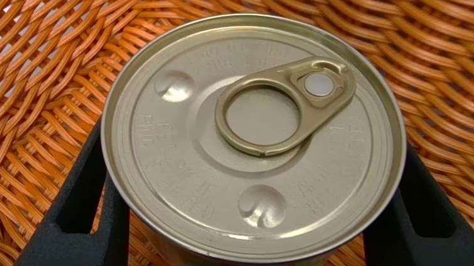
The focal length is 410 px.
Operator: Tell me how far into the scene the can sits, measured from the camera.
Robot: Approx. 0.092 metres.
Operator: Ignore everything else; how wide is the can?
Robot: Approx. 0.065 metres.
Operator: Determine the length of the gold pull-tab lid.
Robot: Approx. 0.034 metres.
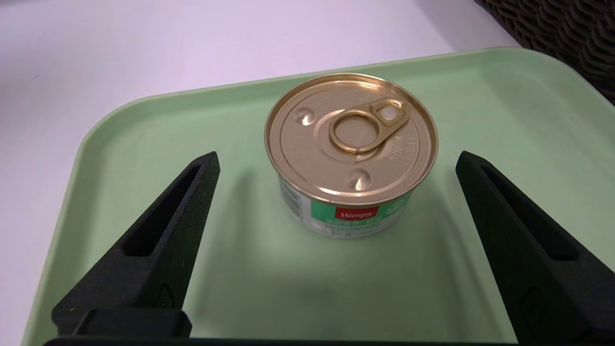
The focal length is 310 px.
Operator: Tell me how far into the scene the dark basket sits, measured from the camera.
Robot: Approx. 0.179 metres.
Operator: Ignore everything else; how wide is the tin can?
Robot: Approx. 0.065 metres.
